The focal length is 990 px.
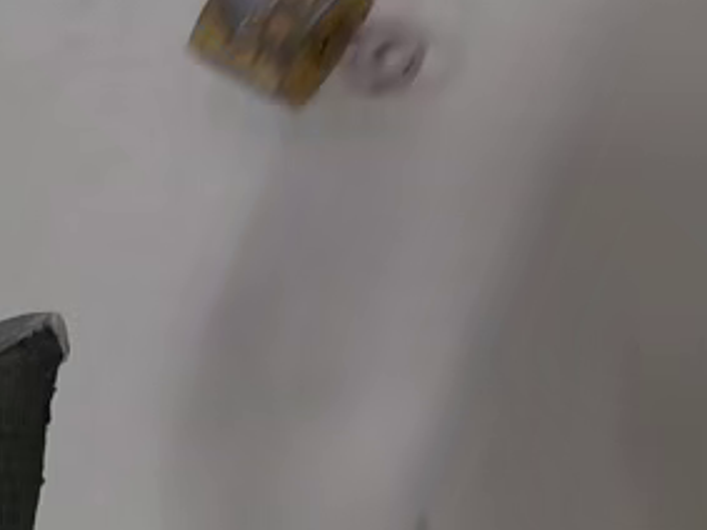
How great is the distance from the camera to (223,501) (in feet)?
0.42

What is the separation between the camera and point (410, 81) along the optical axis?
14.4cm

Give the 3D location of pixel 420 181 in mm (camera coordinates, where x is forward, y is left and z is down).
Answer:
(138, -9, -11)

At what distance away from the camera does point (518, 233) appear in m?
0.13

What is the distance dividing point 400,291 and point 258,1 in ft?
0.17

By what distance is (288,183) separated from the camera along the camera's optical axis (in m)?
0.15

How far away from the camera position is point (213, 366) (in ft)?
0.46

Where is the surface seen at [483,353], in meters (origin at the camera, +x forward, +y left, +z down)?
(0.123, -0.016, 0.011)

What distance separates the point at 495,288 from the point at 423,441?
2.1 cm

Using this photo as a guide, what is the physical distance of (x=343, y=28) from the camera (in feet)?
0.49

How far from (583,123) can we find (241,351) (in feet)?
0.18

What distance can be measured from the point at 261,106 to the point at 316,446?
5.5cm

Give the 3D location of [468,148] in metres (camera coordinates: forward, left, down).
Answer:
(0.136, -0.016, -0.016)

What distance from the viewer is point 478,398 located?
121 millimetres

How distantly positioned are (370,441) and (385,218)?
31 millimetres

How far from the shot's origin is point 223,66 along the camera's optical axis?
15.5 centimetres

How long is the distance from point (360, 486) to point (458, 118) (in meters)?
0.05

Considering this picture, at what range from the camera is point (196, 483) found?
0.432 feet
